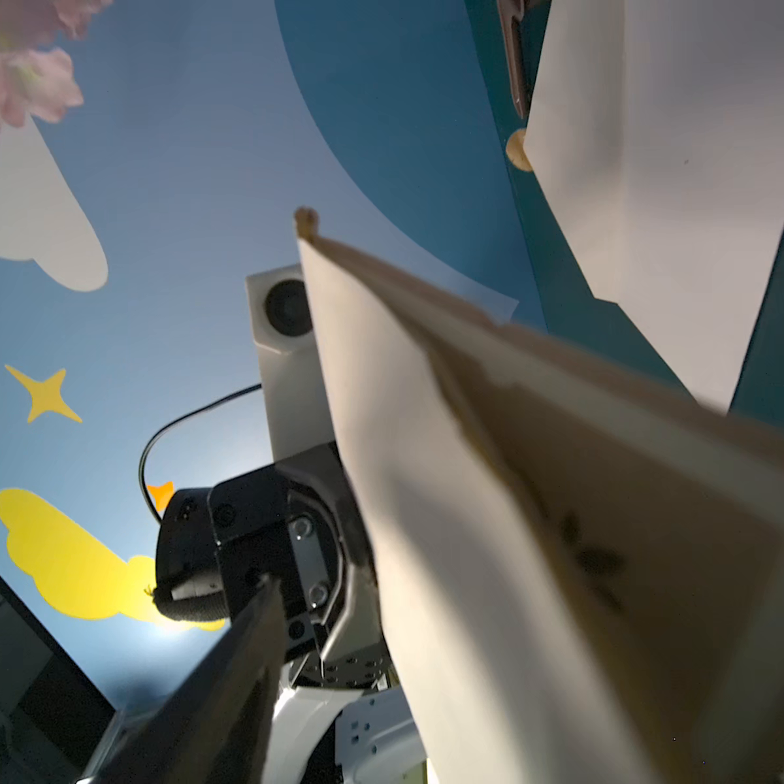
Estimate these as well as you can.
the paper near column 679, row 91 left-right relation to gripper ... right
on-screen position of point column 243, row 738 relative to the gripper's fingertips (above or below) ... below
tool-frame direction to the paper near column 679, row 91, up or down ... up
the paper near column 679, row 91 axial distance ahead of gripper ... 5.8 in
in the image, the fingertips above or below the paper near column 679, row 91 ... below
